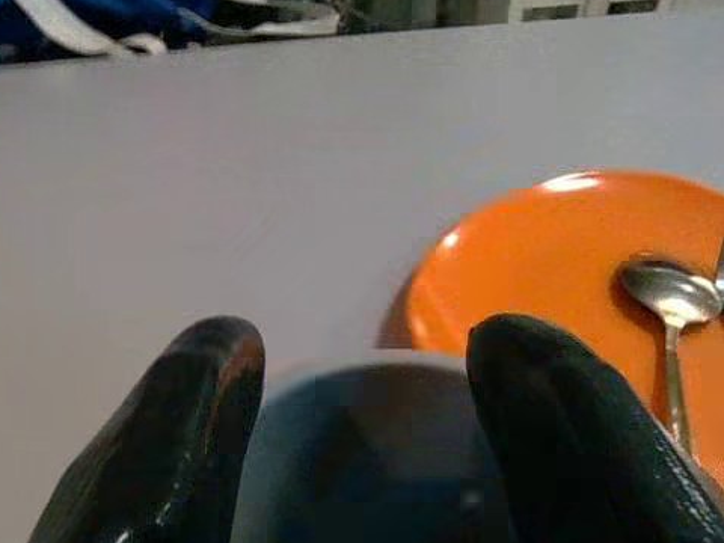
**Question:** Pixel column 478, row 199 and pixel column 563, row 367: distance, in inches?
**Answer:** 11.0 in.

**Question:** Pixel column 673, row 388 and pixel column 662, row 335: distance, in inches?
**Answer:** 1.3 in.

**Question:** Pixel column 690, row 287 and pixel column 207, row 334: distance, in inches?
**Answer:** 9.9 in.

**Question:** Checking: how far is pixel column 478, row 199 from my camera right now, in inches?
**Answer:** 13.8 in.

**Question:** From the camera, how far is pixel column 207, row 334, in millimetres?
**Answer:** 86 mm.

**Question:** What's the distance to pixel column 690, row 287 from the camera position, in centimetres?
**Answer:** 27.7 cm.

